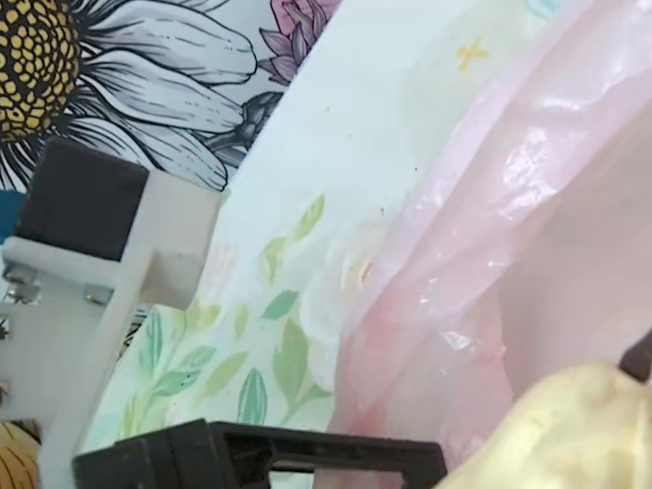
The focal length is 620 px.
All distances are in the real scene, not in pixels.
1. dist the spot at (505, 485) to the spot at (37, 50)?
Just about 46.2 centimeters.
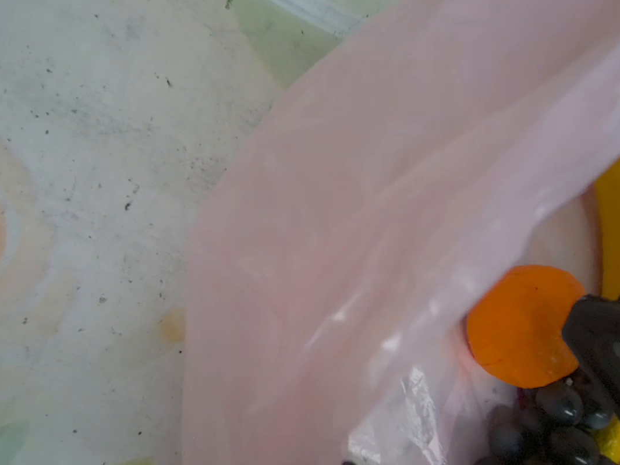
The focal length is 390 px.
2. dist the spot at (179, 143) to the spot at (169, 11)?
Just about 6.0 centimeters.
